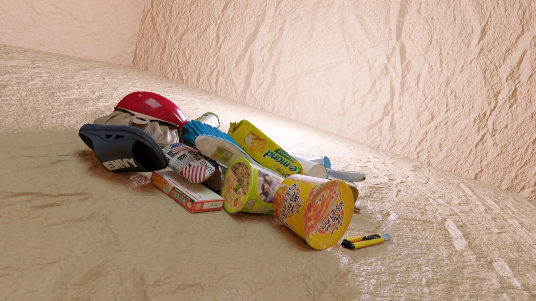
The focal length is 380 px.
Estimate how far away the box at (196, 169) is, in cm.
81.6
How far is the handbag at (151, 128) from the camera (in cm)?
95.9
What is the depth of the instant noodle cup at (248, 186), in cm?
80.4
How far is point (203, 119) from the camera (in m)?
1.13
